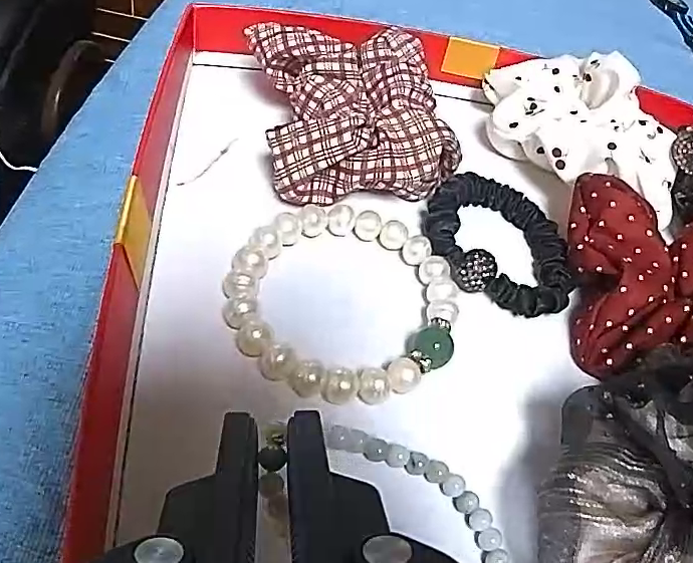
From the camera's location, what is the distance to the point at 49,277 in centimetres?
17.6

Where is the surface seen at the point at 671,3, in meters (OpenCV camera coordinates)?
(0.312, -0.255, 0.480)

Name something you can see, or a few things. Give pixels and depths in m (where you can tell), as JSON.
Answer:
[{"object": "pearl bracelet", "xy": [329, 303]}, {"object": "plaid scrunchie", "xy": [350, 122], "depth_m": 0.193}, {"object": "red-rimmed tray", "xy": [119, 303], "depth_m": 0.142}, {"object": "black hair tie", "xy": [500, 243]}]

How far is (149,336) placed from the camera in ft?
0.525

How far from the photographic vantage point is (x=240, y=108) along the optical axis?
0.229 metres

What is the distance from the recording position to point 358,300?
0.598ft

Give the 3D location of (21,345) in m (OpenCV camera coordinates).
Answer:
(-0.093, 0.019, 0.159)

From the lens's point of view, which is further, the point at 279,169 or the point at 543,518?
the point at 279,169

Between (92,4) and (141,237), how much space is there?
96.9 cm

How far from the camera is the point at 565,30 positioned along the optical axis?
0.380 metres

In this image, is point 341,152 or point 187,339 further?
point 341,152

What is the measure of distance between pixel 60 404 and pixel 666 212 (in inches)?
9.11

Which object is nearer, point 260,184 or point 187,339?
point 187,339

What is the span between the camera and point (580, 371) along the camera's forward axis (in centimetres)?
18.4

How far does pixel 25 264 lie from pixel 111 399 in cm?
7.3

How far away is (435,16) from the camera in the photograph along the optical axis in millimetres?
347

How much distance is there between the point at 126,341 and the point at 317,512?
0.253 ft

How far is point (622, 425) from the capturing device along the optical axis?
139 millimetres
